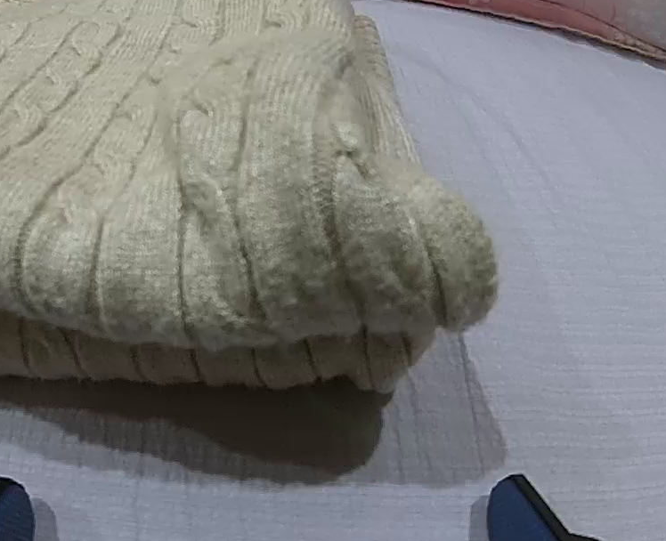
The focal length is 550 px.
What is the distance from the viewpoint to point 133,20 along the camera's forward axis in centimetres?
14.4

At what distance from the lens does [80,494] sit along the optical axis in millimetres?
105

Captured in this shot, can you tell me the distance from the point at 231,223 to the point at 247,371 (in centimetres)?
3.7

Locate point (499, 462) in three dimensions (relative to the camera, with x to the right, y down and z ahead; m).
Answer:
(0.041, 0.045, 0.123)

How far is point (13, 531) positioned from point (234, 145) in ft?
0.28

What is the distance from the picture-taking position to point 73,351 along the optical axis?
4.13 inches

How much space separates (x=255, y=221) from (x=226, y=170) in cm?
1.1

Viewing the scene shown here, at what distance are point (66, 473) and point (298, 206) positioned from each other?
8.1 centimetres

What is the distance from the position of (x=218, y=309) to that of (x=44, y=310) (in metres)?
0.03

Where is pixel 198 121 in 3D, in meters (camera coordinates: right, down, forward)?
(-0.024, -0.028, 0.096)

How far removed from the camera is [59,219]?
88 mm

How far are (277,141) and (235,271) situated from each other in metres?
0.02

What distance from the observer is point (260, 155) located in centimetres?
8.8

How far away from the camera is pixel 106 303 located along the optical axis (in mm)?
87

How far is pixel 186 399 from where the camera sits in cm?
12.3

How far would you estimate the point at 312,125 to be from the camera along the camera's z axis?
0.289ft

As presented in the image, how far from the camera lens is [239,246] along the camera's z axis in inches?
3.39

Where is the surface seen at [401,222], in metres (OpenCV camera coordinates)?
(0.011, -0.008, 0.085)
